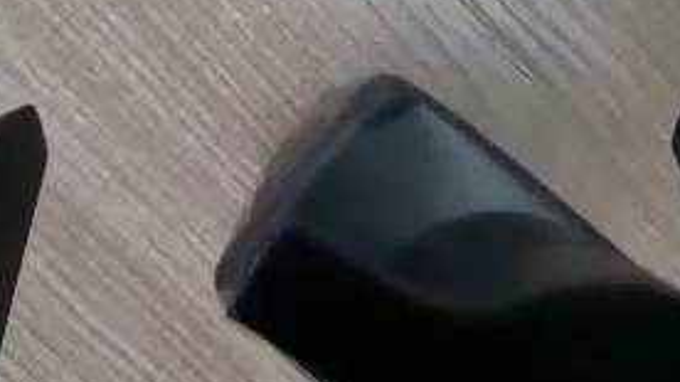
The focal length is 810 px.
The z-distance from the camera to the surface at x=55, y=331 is 19.8cm.
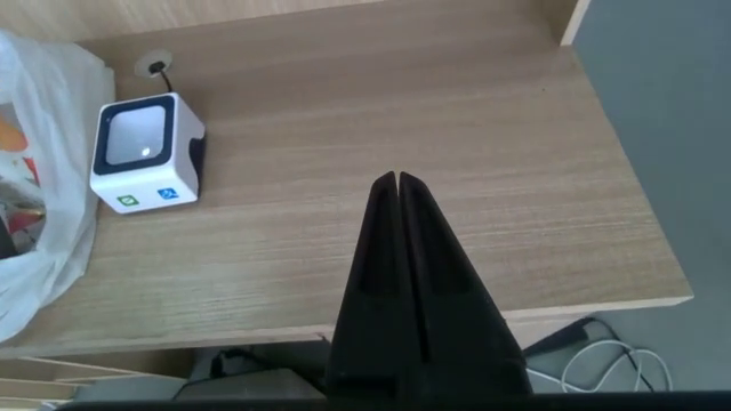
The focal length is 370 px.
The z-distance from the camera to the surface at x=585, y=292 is 34.1cm.
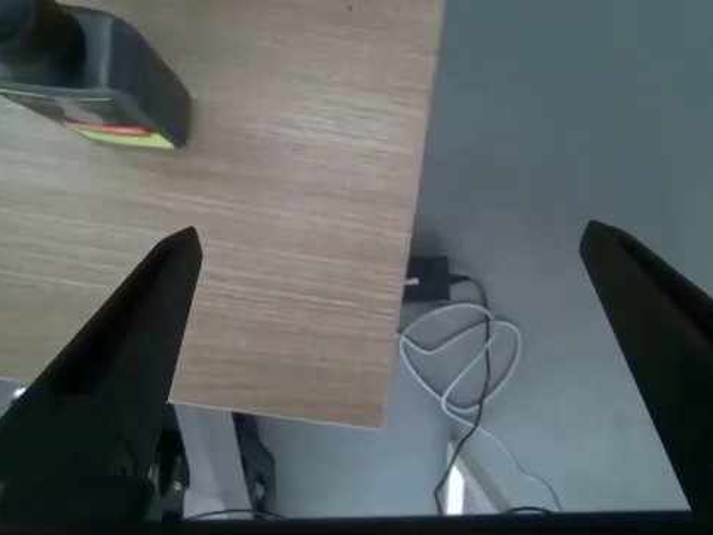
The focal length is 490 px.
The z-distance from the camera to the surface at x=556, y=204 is 110.5cm.
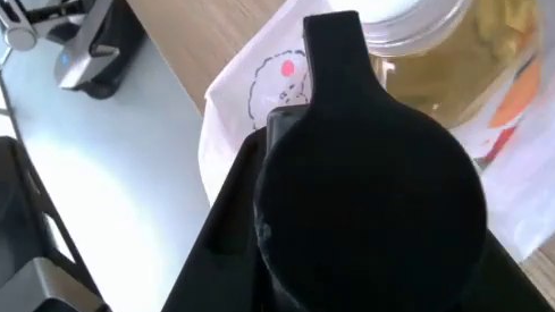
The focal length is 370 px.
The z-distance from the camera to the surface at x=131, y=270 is 142.9cm.
